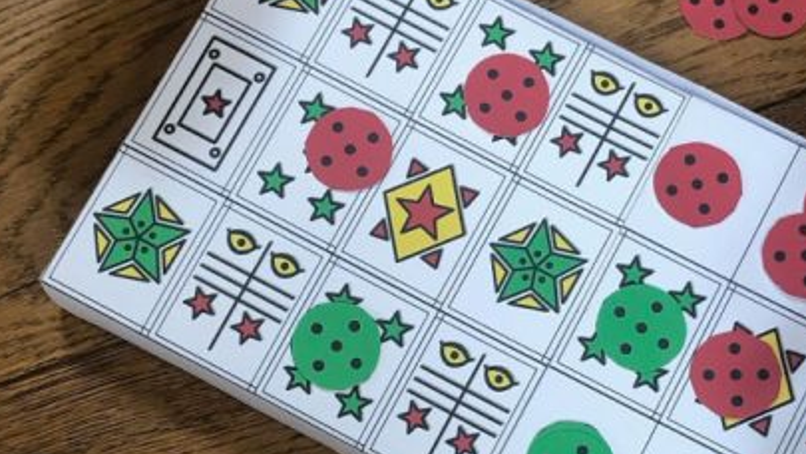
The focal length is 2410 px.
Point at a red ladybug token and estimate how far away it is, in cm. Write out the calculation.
Pixel: (697, 184)
Edge pixels: (657, 172), (741, 196)
Size in the image = sqrt((741 - 657)^2 + (196 - 172)^2) = 87 px
Physical size ≈ 2.4 cm
Depth = focal length * physical size / size in the image = 2410 * 2.4 / 87 = 66.5 cm
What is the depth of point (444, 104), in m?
0.659
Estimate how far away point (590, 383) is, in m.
0.640
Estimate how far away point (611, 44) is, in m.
0.664
